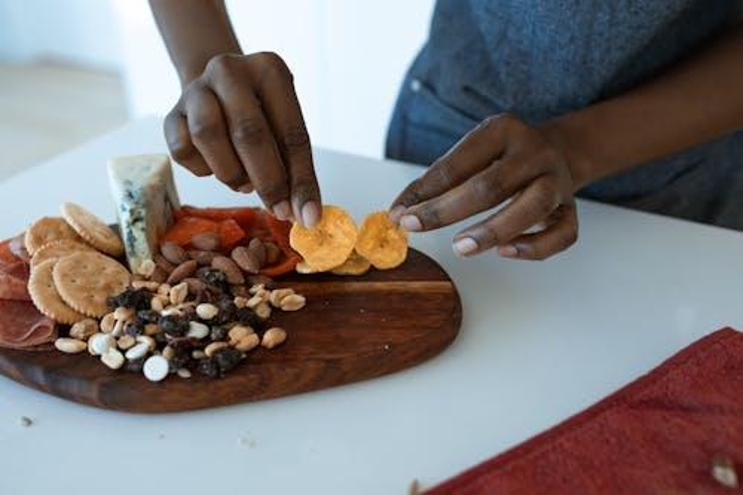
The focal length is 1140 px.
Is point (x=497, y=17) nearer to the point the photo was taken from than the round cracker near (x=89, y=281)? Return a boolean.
false
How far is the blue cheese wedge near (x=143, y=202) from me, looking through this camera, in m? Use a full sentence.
The distance from the camera to the blue cheese wedge near (x=143, y=202) is 0.754 metres.
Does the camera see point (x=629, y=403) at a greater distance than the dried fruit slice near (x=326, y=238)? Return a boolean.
false
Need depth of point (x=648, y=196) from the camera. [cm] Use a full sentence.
Point (x=648, y=196) is at a depth of 91.8 centimetres.
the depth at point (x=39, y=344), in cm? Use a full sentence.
Relative to the camera, point (x=39, y=344) sits at a depth of 68.8 centimetres.
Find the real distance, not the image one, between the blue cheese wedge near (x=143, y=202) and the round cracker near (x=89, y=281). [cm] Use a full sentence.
A straight line from the blue cheese wedge near (x=143, y=202) to the round cracker near (x=89, y=281) would be 6.7 centimetres long.
